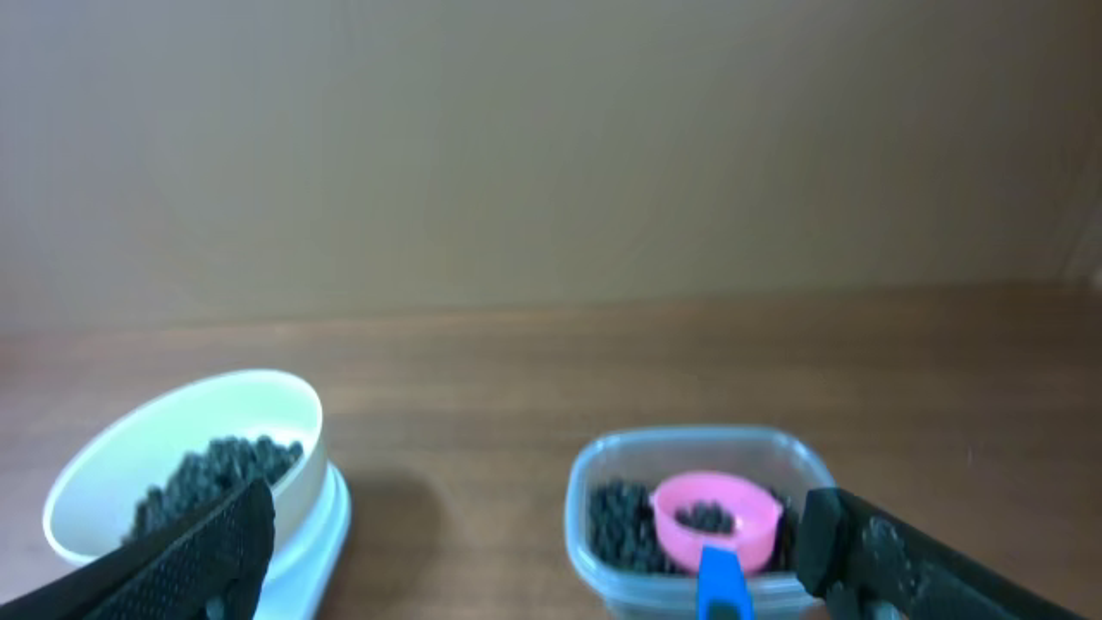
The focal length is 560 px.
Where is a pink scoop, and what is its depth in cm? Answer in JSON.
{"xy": [694, 488], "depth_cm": 37.4}
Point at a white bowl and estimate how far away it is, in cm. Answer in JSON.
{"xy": [247, 403], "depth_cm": 44.2}
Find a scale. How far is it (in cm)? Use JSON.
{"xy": [300, 567], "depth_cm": 37.4}
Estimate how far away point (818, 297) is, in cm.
63.5
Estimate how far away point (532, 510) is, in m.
0.426
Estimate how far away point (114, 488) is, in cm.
38.7
